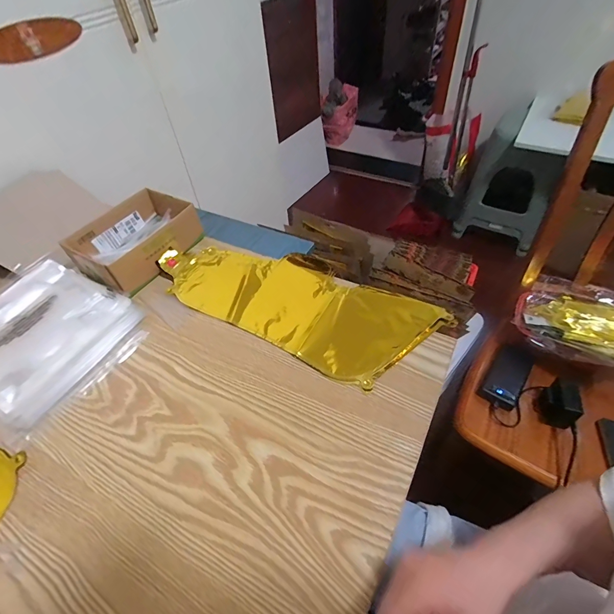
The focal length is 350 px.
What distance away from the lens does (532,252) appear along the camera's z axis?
1.892 meters

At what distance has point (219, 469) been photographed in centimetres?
38.0

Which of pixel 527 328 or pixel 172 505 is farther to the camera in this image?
pixel 527 328

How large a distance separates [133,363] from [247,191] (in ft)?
4.491

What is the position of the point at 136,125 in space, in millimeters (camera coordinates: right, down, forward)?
(-452, -480, 925)

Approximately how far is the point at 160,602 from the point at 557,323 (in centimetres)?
89.6

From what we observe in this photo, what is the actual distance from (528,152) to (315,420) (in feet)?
5.360

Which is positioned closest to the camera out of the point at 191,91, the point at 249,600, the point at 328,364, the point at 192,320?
the point at 249,600

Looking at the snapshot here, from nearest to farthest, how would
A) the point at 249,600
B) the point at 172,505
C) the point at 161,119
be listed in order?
the point at 249,600 < the point at 172,505 < the point at 161,119

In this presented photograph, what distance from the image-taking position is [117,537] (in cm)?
34.6

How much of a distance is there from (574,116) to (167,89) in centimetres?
178.0

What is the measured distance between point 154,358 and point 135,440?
114 mm

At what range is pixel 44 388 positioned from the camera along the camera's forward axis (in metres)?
0.453

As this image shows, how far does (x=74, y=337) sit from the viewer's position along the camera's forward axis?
506 millimetres

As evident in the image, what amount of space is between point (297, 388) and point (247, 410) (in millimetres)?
66

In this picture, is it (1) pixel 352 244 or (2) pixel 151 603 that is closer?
(2) pixel 151 603

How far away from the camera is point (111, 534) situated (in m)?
0.348

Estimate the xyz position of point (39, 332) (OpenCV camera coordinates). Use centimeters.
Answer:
(-39.6, 3.8, 51.6)

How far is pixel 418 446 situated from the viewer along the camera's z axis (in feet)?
1.247

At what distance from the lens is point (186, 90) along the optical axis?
137.0 cm

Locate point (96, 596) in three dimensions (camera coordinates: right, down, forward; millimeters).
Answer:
(-190, 262, 317)

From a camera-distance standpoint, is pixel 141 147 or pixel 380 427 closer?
pixel 380 427

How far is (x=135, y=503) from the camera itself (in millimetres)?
364
